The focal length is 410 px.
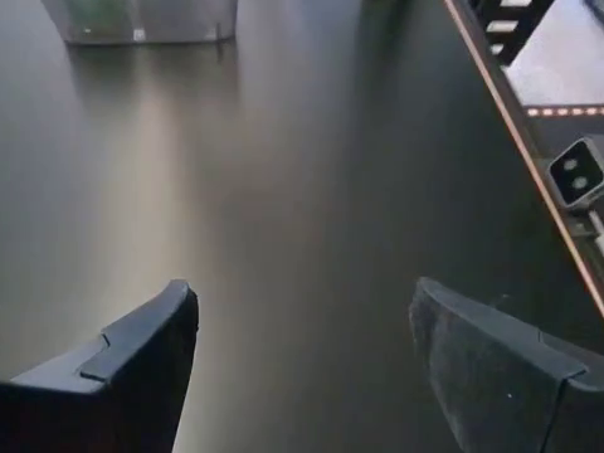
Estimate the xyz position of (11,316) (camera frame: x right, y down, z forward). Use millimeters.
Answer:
(-195, 61, 255)

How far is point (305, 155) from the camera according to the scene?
0.362 metres

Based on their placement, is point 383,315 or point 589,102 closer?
point 383,315

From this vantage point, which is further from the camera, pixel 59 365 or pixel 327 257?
pixel 327 257

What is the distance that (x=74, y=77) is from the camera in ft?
1.253

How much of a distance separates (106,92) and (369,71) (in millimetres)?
266

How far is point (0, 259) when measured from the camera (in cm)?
27.5

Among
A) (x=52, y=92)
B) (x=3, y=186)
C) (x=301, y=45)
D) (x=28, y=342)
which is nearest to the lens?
(x=28, y=342)

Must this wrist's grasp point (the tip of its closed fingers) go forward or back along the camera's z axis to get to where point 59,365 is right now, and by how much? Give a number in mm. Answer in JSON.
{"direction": "back", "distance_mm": 50}

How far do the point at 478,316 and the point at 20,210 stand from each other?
0.333 meters

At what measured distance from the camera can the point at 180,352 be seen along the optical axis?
0.283 feet

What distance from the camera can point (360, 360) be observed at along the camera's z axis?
271 mm

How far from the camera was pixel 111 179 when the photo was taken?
1.063 feet

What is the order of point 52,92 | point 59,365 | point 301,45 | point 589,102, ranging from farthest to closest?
point 589,102 → point 301,45 → point 52,92 → point 59,365

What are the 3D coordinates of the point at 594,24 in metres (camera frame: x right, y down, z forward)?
(1.533, -1.065, 2.295)

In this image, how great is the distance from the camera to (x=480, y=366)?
8.0 cm

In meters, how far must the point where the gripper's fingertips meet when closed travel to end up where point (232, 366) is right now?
0.170

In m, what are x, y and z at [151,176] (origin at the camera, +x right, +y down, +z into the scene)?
(-0.125, -0.041, 0.330)

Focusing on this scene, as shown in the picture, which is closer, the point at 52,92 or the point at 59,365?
the point at 59,365

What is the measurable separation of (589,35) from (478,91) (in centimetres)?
235.7

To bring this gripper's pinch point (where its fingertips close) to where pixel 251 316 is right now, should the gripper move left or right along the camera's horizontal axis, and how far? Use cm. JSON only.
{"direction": "left", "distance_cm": 3.5}

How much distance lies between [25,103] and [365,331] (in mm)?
361

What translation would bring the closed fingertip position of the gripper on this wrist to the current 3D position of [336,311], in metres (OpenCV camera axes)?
(0.024, 0.039, 0.178)

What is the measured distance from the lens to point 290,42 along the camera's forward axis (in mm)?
448

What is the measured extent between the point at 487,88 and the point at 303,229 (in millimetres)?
267

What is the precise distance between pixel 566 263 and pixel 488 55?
0.842 feet

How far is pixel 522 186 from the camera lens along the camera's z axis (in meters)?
0.372
